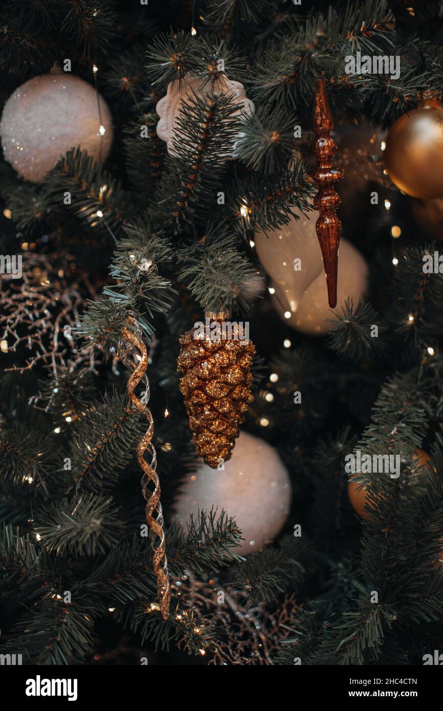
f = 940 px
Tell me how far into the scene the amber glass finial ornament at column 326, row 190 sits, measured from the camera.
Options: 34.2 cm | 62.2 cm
62.2 cm
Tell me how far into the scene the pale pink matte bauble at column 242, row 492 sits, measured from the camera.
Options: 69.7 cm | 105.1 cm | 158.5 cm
69.7 cm
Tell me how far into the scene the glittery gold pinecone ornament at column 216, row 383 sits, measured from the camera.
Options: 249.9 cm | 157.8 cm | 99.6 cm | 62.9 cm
62.9 cm
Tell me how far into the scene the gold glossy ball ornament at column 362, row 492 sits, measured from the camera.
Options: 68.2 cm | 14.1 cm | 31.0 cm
68.2 cm
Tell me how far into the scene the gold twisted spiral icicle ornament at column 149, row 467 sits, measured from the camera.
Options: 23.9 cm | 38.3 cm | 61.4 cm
61.4 cm
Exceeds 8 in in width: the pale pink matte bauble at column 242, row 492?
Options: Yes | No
No
